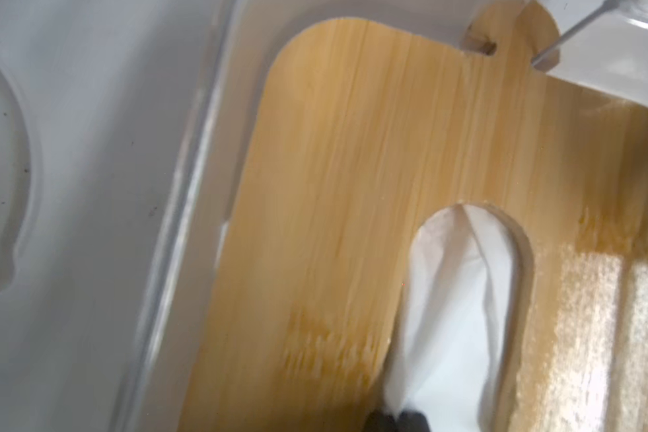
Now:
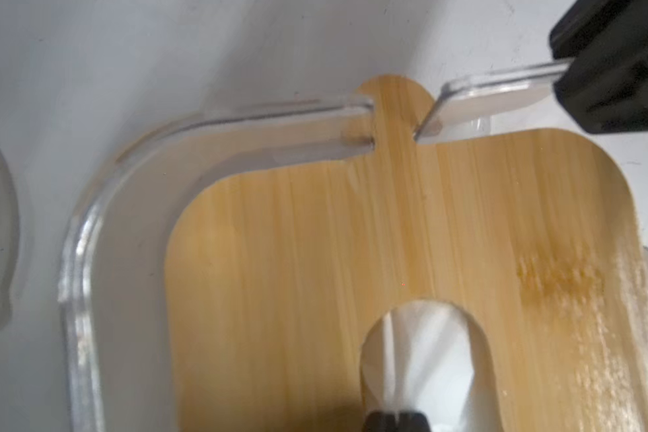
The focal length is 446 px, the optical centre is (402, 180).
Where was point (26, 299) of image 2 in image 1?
[26, 258]
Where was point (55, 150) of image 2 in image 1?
[71, 102]
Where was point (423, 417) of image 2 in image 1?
moved
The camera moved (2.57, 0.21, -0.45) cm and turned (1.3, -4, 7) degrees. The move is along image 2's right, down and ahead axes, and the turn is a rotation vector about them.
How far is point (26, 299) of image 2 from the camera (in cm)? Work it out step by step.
Same point in image 1: (26, 258)
Lens distortion: small, but non-square pixels can throw off triangulation
Depth ≈ 16.8 cm
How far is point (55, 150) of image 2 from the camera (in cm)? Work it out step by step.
Same point in image 1: (71, 102)
Lens distortion: small
With the camera's turn undone = (71, 102) rotated by (-1.3, 4, -7) degrees = (112, 153)
Disparity in x = 112 - 55 = 57 px
Pixels from centre = 112 - 402 = -290 px
Depth = (focal length · move right - pixels from centre · move ahead) / disparity = (446 · 2.57 - (-290) · (-0.45)) / 57 = (1146.22 - 130.5) / 57 = 1015.72 / 57 = 17.8 cm
